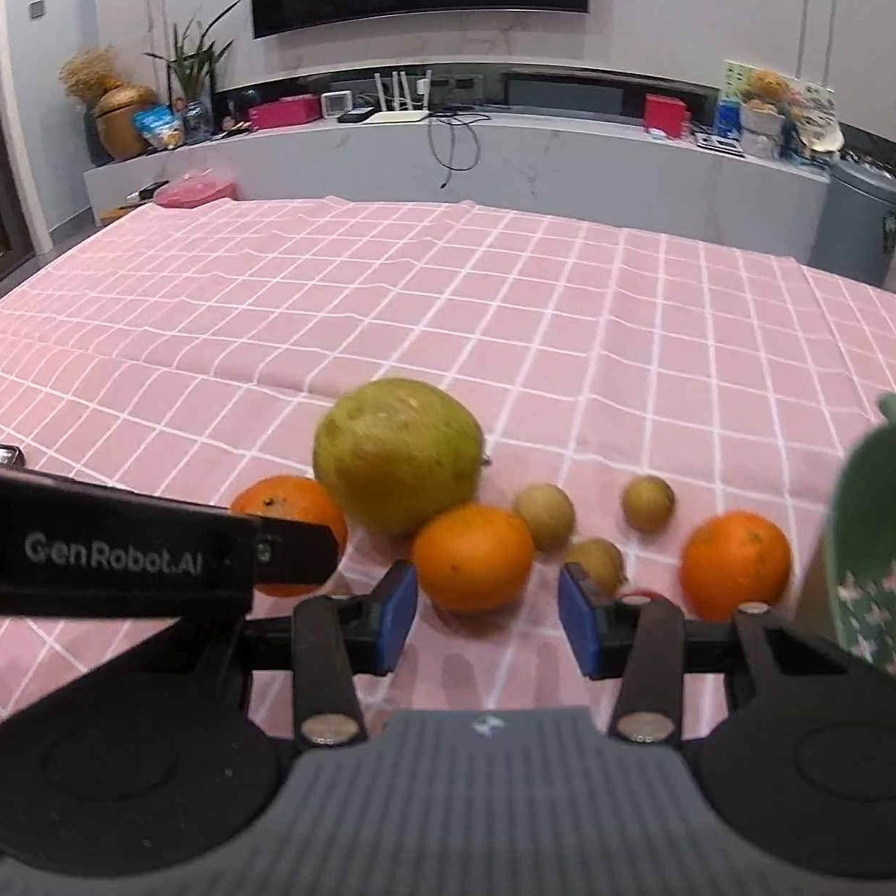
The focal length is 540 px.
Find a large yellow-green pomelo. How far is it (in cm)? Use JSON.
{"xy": [398, 453], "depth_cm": 18.9}
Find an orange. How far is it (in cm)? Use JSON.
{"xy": [734, 560], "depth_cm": 17.7}
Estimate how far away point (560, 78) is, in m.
1.502
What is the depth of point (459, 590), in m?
0.176
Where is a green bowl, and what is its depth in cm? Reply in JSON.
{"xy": [893, 499], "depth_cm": 17.6}
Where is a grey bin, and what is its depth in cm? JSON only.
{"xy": [865, 207], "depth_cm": 105.6}
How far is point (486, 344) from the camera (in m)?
0.335
